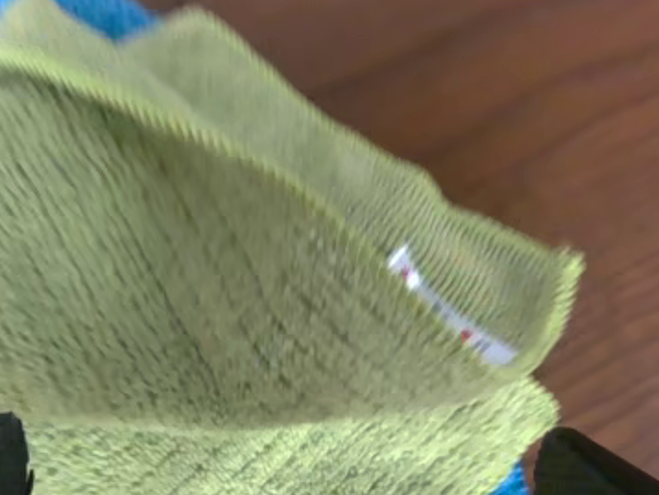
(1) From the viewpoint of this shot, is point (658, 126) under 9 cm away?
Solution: No.
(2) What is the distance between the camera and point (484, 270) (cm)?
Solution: That's 15.7 cm.
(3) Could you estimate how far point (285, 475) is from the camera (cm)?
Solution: Estimated at 14.0 cm.
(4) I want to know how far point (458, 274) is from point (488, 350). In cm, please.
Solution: They're about 2.3 cm apart.
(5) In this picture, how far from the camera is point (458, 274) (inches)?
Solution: Its depth is about 6.1 in.
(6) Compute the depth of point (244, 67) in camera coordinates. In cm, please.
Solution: Its depth is about 16.5 cm.
